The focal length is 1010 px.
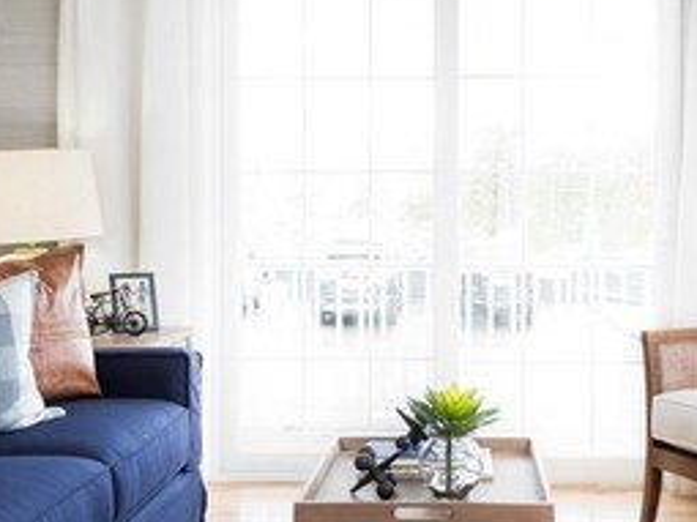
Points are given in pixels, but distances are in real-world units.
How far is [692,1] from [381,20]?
122 cm

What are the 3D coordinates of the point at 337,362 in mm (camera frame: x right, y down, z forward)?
(-35, 409, 4147)

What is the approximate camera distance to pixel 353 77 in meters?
4.06

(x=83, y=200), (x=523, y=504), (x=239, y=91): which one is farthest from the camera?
(x=239, y=91)

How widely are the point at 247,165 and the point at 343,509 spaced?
2.13 metres

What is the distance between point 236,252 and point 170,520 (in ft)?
5.08

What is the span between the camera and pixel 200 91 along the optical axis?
155 inches

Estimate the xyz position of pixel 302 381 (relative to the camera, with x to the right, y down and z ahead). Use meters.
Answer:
(-0.18, 0.49, 4.17)

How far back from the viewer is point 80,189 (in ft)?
11.4

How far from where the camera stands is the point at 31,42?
4022 millimetres

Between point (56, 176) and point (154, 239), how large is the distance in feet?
1.74

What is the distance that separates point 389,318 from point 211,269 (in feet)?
2.39

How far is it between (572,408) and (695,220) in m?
0.92

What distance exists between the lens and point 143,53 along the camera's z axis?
3.88 meters

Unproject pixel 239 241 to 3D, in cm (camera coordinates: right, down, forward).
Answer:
(-43, -8, 415)

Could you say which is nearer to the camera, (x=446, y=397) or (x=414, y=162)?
(x=446, y=397)

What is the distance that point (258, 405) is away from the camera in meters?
4.20

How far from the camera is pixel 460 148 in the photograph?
13.1 ft

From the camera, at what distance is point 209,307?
397 cm

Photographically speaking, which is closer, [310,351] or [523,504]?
[523,504]

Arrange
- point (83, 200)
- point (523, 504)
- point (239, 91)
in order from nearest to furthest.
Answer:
point (523, 504) < point (83, 200) < point (239, 91)

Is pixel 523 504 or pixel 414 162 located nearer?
pixel 523 504

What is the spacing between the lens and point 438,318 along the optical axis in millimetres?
4007
